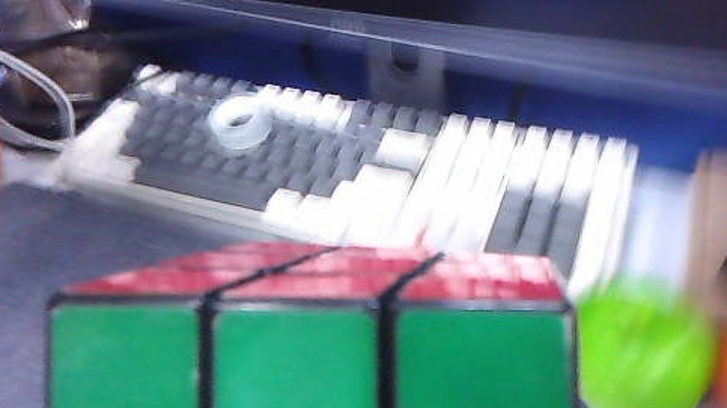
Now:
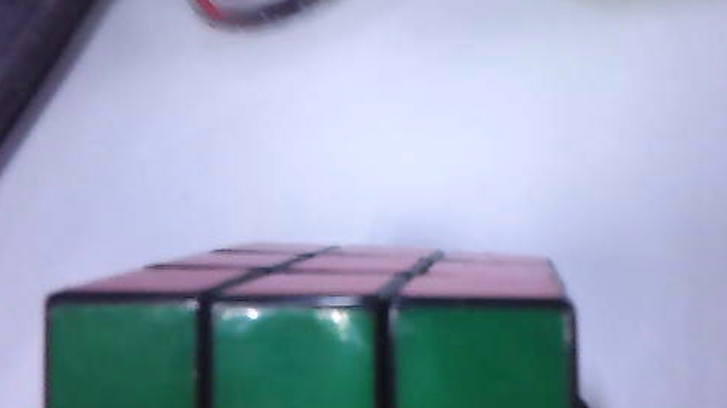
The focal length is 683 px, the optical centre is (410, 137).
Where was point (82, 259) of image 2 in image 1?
out of view
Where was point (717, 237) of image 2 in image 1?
out of view
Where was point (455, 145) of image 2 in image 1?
out of view
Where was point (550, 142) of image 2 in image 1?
out of view
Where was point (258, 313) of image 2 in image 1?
moved
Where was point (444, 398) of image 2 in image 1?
moved
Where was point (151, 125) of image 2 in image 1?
out of view
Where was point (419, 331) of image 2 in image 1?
moved
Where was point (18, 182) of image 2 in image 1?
out of view
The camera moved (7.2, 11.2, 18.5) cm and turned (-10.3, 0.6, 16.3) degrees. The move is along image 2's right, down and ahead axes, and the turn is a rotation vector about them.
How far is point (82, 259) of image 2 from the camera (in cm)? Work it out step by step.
Match in image 1: out of view, so can't triangulate
Depth ≈ 19.5 cm
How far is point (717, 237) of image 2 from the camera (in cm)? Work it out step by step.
Match in image 1: out of view, so can't triangulate
Depth ≈ 15.4 cm
